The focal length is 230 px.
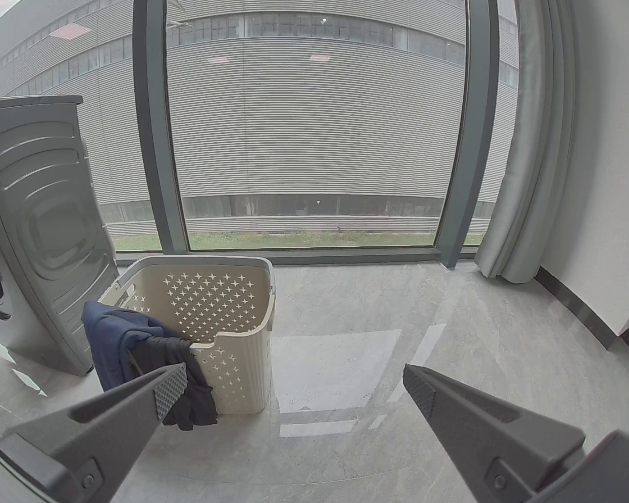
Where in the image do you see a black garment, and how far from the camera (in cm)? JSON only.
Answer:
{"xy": [199, 400], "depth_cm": 38.9}

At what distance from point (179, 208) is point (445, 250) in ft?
4.78

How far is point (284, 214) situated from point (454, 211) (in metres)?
0.92

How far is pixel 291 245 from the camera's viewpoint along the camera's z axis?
1.25 metres

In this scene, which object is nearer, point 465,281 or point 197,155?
point 197,155

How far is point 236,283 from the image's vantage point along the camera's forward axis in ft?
1.93

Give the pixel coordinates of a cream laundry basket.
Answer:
(252, 328)

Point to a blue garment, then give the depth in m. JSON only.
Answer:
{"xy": [107, 337], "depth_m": 0.298}

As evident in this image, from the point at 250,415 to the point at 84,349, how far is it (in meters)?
0.58

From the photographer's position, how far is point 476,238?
135.3 centimetres

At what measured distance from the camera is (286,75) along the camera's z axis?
2.784 ft

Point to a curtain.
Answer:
(522,130)

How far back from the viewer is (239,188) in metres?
1.06

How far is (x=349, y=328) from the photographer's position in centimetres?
85.1

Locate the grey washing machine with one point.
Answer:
[35,202]

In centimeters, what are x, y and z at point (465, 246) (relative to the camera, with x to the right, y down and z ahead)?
(95.9, -2.7, 136.7)

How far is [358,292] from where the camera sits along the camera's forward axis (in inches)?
41.06

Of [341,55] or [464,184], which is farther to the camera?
[464,184]

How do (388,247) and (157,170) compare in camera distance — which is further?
(388,247)

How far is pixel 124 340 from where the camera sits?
0.989 ft

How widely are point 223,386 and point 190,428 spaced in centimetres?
15.2

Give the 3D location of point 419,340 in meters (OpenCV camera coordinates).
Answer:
(0.389, 0.325, 0.802)
